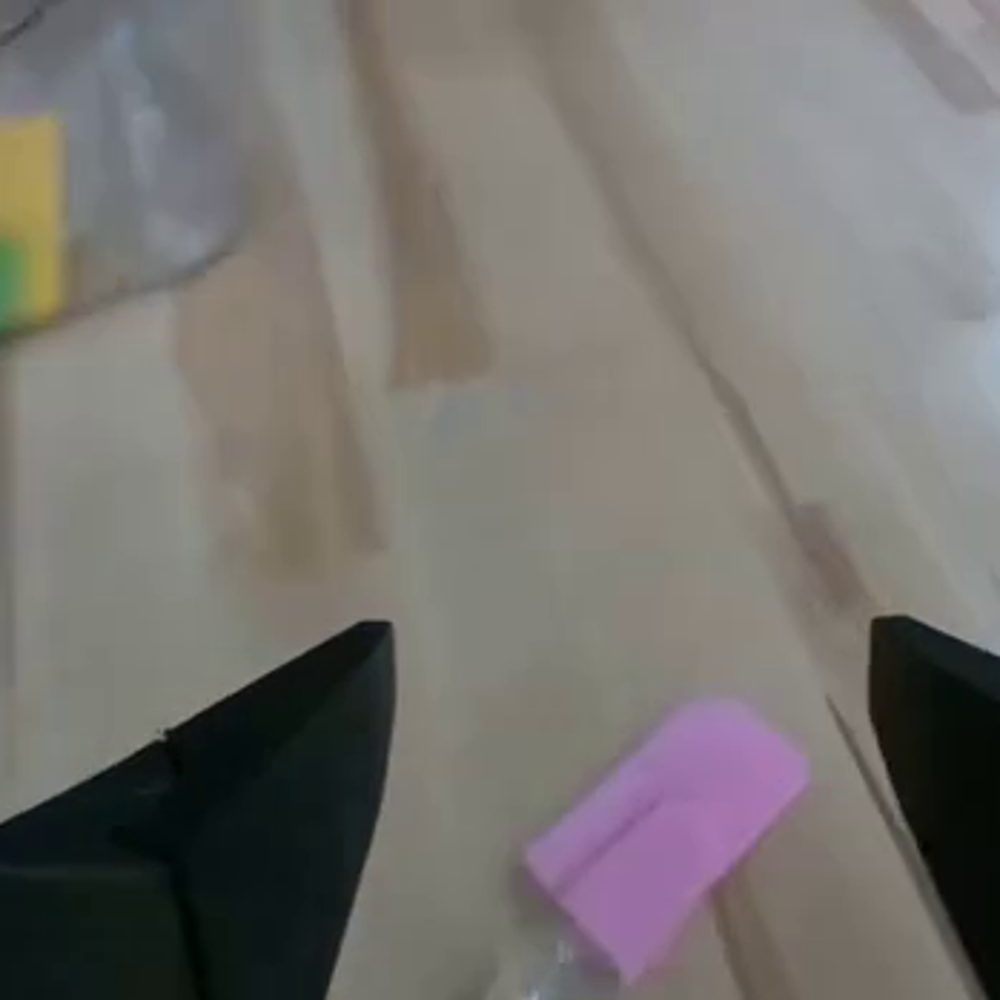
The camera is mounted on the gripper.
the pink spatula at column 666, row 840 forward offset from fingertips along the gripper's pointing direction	0.06 m
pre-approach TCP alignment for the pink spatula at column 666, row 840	Right 0.01 m; down 0.08 m
